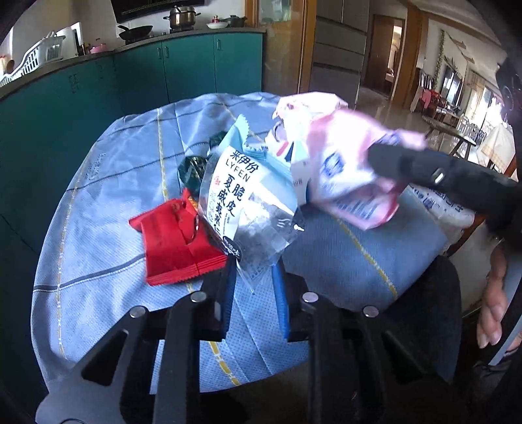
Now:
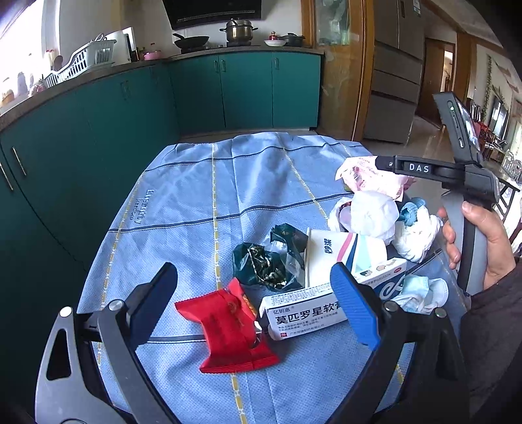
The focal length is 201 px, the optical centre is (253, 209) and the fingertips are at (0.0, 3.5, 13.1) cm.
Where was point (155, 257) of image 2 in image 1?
[108, 199]
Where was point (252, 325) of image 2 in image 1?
[192, 220]
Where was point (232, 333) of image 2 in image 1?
[170, 231]
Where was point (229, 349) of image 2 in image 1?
[167, 249]
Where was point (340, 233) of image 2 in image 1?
[276, 141]
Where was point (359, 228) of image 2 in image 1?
[294, 138]
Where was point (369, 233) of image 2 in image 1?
[303, 138]
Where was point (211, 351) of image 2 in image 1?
[148, 253]
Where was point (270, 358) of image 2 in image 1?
[216, 258]
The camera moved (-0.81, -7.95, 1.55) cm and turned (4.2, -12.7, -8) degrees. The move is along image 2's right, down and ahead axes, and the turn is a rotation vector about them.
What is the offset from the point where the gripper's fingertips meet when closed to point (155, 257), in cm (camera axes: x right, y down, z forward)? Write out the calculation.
Same point in image 1: (108, 199)
Lens distortion: too large to triangulate
Estimated depth ≈ 22.9 cm
Right of the camera ≈ -12.4 cm
Down from the camera ≈ 6.0 cm
From the fingertips = (right, down, depth) - fingertips = (-12.4, 6.0, 22.9) - (0.0, 3.5, 13.1) = (-12.4, 2.5, 9.8) cm
Would the fingertips close on that exact spot? no
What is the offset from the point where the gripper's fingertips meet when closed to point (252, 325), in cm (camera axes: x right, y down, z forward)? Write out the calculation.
Same point in image 1: (192, 220)
Lens distortion: too large to triangulate
Estimated depth ≈ 14.8 cm
Right of the camera ≈ -0.1 cm
Down from the camera ≈ 9.7 cm
From the fingertips = (right, down, depth) - fingertips = (-0.1, 9.7, 14.8) - (0.0, 3.5, 13.1) = (-0.1, 6.2, 1.7) cm
Would the fingertips close on that exact spot? no
